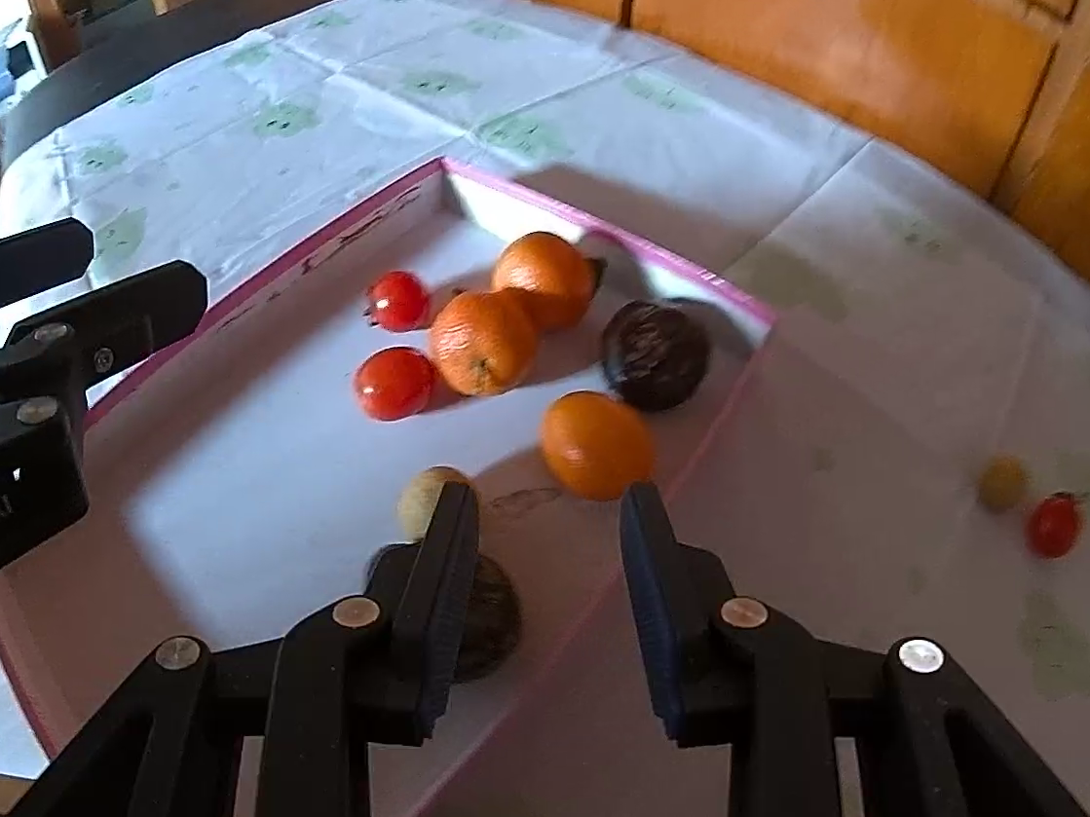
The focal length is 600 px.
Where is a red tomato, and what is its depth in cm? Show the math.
Location: (395, 382)
Endpoints: (357, 396), (434, 370)
Span in the image = √((434 − 357)² + (396 − 370)²) = 81 px
Real span ≈ 3.0 cm
Distance = focal length × real span ÷ span in the image = 600 × 3.0 ÷ 81 = 22.2 cm
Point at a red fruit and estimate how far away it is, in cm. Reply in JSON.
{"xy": [1045, 536], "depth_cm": 18.4}
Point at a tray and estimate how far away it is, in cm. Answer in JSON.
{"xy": [244, 487], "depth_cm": 20.1}
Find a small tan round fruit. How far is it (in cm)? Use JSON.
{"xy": [412, 509], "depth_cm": 18.0}
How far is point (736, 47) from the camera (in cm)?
45.7
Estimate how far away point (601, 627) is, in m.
0.177
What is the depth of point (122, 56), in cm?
53.8
